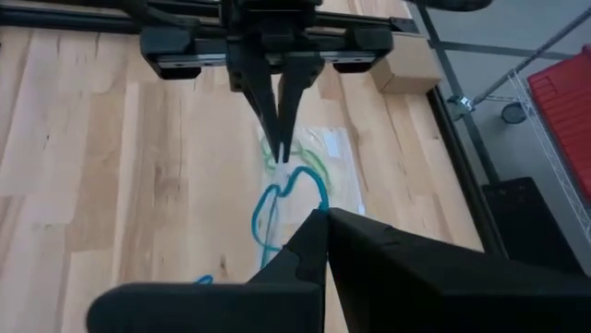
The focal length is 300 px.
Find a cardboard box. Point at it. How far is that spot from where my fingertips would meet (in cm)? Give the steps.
Where the fingertips would meet: pixel (326, 219), depth: about 10.9 cm
Cardboard box: pixel (404, 73), depth: about 53.3 cm
Ahead = object depth - fingertip depth = 53.3 - 10.9 = 42.4 cm
Right of the fingertips: about 18.2 cm
Down from the fingertips: about -18.8 cm
Straight-line distance = sqrt(ahead^2 + right^2 + down^2) = sqrt(42.4^2 + 18.2^2 + (-18.8)^2) = 49.8 cm
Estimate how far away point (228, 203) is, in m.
0.413
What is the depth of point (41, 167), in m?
0.375
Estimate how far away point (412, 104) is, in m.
0.577
